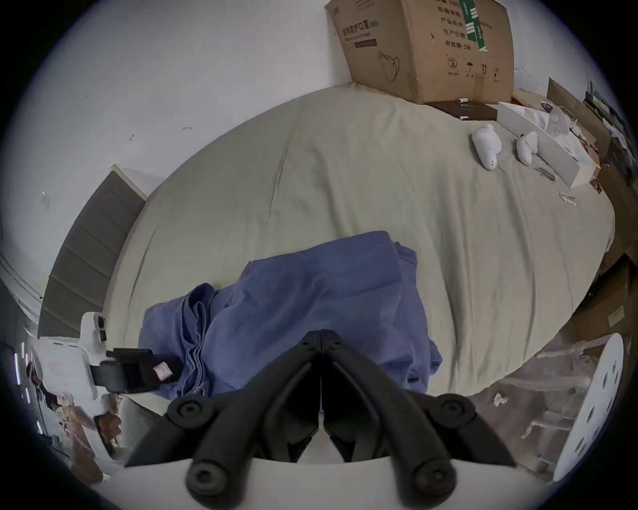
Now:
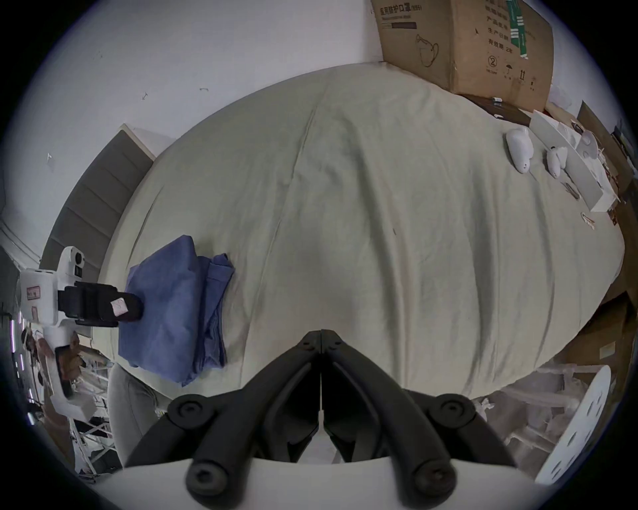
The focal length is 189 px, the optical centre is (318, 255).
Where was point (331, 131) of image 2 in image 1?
[302, 165]
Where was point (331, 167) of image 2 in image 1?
[303, 201]
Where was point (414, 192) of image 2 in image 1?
[379, 214]
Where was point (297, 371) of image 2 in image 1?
on the gripper
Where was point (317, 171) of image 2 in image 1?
[291, 206]
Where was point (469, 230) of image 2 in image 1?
[435, 240]
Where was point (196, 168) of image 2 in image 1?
[185, 210]
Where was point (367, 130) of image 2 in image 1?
[335, 159]
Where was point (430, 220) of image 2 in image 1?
[396, 238]
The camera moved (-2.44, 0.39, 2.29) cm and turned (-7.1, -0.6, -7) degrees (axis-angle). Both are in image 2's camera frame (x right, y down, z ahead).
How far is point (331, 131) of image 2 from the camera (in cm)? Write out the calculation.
Same point in image 1: (302, 165)
Lens distortion: too large to triangulate
Depth by eye ~ 28.3 cm
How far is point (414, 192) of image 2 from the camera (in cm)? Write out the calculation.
Same point in image 1: (379, 214)
Lens distortion: too large to triangulate
Depth by eye ~ 19.0 cm
